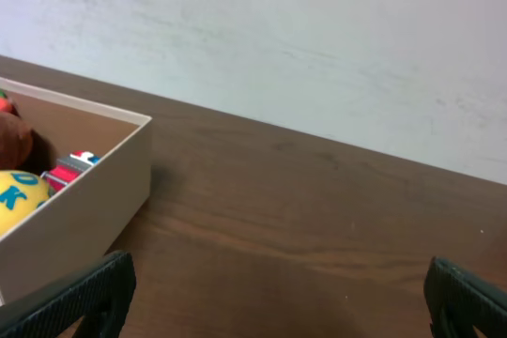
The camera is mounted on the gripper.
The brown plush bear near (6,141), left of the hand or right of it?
left
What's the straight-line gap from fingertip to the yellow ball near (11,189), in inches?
7.7
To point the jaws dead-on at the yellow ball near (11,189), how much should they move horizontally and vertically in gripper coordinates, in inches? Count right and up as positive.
-6.6, -0.8
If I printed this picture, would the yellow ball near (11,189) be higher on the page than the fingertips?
yes
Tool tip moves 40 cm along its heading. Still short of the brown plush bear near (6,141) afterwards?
no
